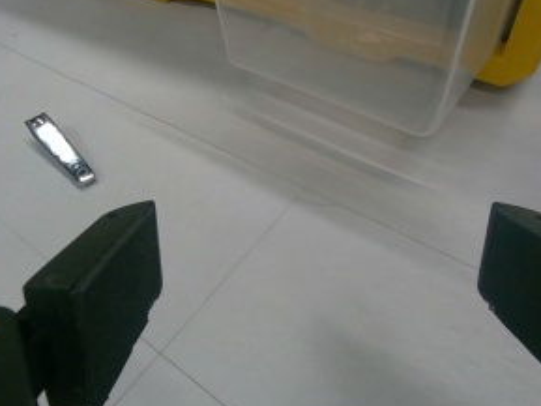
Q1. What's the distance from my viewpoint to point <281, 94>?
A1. 0.237 m

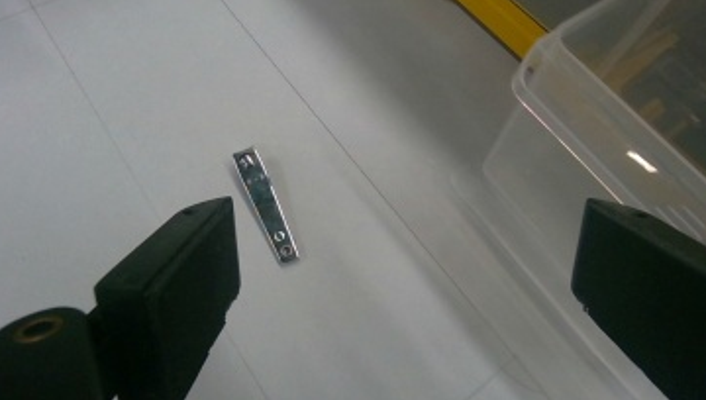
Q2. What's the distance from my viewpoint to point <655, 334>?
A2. 0.073 m

